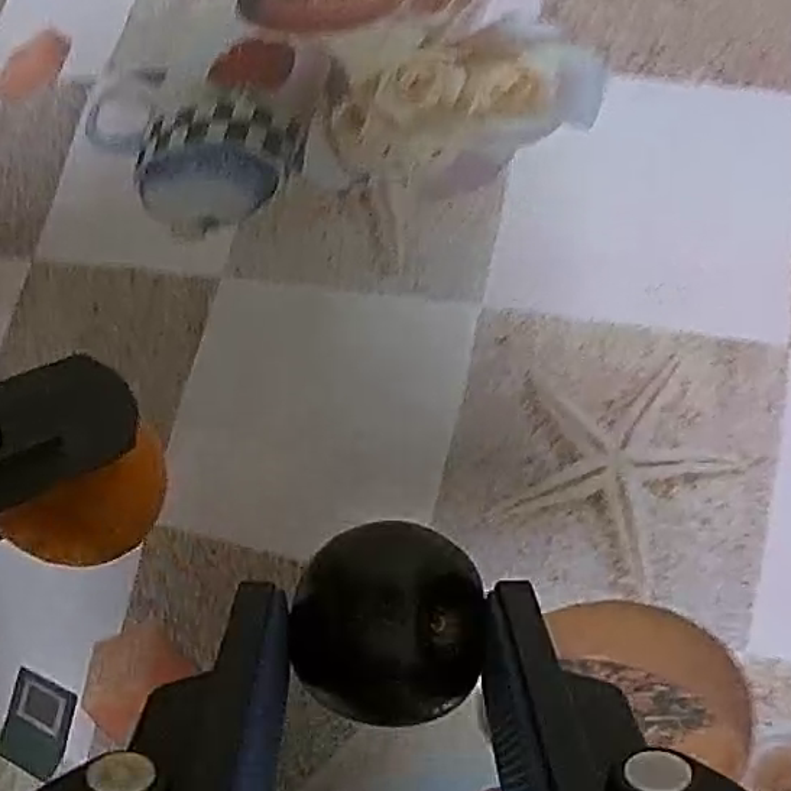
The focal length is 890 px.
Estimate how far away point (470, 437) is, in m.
0.183
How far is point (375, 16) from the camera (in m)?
0.226
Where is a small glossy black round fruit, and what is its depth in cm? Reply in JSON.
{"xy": [391, 610], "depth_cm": 11.5}
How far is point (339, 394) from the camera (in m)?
0.196
